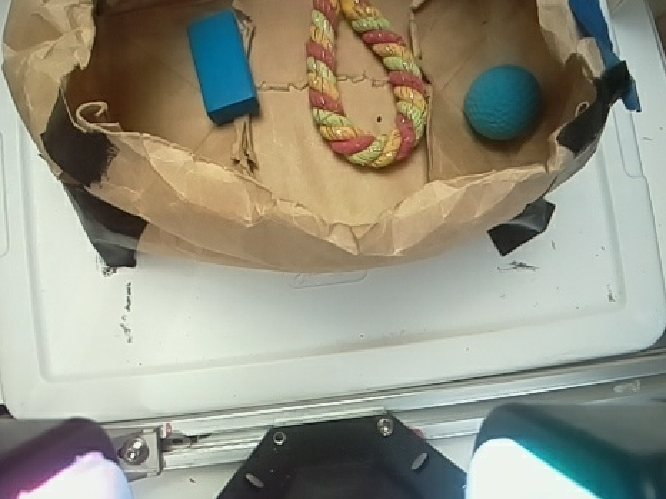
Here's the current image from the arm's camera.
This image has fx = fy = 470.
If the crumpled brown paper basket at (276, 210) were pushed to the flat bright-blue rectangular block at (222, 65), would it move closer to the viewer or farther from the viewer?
Farther.
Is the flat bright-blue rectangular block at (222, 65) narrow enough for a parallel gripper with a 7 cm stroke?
Yes.
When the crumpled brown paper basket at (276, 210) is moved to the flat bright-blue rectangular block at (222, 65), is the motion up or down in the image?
Up.
